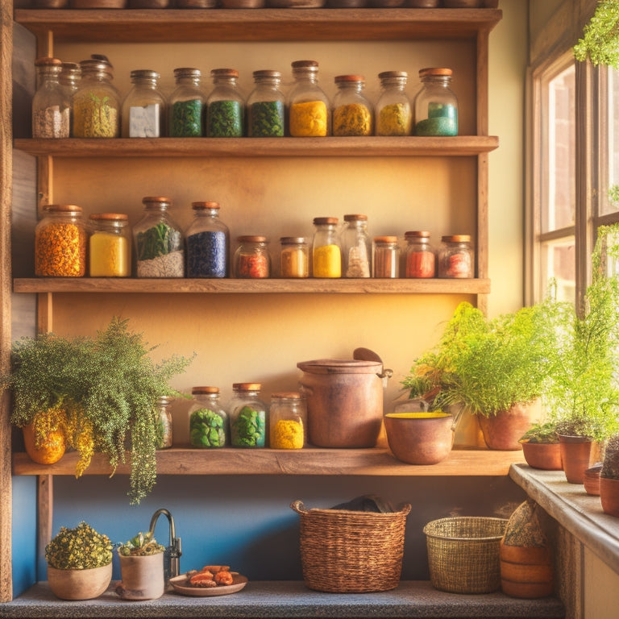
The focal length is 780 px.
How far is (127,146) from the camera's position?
2.61 metres

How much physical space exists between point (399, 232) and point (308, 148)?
0.49m

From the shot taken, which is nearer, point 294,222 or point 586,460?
point 586,460

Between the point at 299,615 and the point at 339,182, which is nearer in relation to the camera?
the point at 299,615

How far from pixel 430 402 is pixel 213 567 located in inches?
36.5

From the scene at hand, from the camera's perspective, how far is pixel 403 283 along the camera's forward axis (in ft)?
8.45

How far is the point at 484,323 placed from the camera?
2.63 meters

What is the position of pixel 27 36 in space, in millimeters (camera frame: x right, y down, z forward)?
(-990, -959, 2727)

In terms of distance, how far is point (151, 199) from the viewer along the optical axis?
2.62m

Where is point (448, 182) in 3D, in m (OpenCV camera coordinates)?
(0.51, -0.47, 2.85)

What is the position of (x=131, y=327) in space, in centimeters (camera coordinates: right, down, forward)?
(-65, 7, 285)

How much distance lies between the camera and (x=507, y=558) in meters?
2.40

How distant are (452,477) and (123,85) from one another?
187cm

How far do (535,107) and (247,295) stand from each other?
125 cm

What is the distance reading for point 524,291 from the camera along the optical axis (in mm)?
2855

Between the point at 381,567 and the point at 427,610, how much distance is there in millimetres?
196

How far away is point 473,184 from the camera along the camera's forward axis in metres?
2.85

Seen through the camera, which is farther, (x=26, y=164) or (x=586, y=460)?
(x=26, y=164)

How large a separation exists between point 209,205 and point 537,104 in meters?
1.24

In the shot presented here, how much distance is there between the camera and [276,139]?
2582mm

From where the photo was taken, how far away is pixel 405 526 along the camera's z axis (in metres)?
2.81
